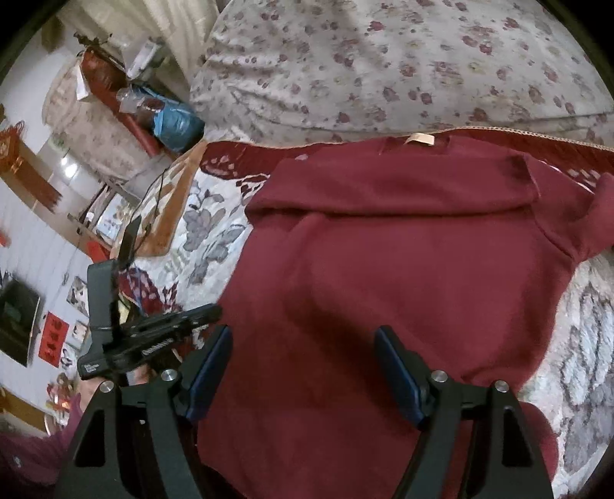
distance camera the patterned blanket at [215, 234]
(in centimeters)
45.1
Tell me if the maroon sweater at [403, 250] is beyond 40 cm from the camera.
no
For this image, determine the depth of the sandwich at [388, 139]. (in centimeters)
sandwich not visible
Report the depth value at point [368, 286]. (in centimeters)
18.0
